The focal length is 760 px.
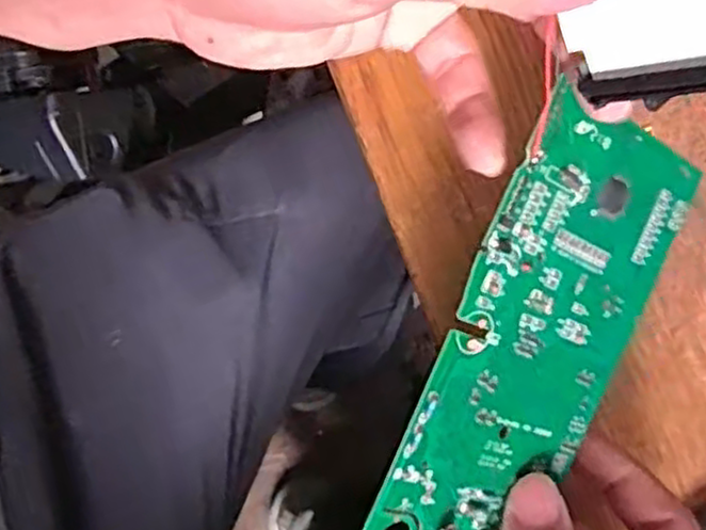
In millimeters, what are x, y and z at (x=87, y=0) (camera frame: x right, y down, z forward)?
(-74, -74, 211)

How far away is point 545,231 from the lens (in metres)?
0.217

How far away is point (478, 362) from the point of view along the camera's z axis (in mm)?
218

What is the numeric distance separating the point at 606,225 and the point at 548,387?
0.053 meters

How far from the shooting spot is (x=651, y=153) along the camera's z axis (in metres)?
0.229

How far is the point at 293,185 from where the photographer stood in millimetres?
485

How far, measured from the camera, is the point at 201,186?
18.71 inches

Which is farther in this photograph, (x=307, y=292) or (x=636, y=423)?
(x=307, y=292)

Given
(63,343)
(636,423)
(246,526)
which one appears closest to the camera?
(636,423)

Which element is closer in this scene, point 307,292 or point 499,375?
point 499,375

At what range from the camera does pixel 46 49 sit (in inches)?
9.54

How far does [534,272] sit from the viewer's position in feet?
0.720

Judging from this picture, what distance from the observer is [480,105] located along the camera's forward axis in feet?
0.690

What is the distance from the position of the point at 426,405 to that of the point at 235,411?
11.18 inches

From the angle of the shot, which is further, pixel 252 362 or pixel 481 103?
pixel 252 362

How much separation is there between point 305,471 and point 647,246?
2.603 ft

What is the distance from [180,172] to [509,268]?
1.065 feet

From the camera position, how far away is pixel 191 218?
0.459m

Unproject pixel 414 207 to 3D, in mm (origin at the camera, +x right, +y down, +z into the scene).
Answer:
(25, -24, 313)

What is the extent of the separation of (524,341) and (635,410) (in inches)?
4.19

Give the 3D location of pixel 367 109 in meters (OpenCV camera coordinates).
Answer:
(0.006, -0.066, 0.319)

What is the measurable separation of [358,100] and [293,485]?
738mm

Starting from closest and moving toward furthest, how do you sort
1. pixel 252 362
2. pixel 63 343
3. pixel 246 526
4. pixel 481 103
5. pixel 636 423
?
pixel 481 103 < pixel 636 423 < pixel 63 343 < pixel 252 362 < pixel 246 526
